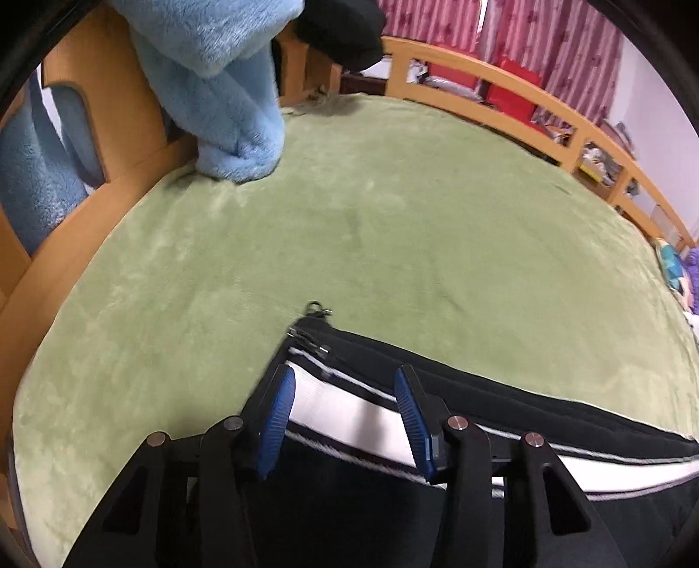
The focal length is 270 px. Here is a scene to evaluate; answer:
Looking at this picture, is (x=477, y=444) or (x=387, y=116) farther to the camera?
(x=387, y=116)

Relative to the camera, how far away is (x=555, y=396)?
0.589 feet

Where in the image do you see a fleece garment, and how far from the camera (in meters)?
[227,96], 0.243 meters

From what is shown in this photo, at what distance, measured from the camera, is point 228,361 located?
171mm

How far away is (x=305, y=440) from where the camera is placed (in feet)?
0.419

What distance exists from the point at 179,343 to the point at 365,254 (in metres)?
0.180

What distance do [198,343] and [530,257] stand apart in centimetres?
38.5

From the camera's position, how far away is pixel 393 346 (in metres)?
0.184

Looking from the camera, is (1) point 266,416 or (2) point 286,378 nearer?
(1) point 266,416

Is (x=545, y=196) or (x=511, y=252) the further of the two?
(x=545, y=196)

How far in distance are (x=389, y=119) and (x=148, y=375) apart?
70.5 cm

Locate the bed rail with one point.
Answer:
(524, 83)

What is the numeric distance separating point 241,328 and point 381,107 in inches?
28.95

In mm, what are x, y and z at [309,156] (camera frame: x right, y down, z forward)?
(-58, -232, 374)

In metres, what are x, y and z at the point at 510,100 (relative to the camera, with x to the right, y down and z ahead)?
(1.139, -1.411, 1.185)

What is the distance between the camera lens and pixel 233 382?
0.162 m

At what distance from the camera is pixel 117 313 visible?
0.171 m

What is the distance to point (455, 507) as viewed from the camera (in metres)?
0.043

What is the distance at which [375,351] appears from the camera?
15.8 centimetres
